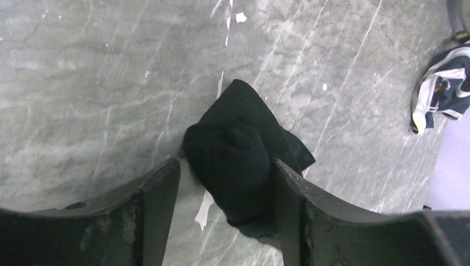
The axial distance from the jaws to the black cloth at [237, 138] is 0.7 centimetres.
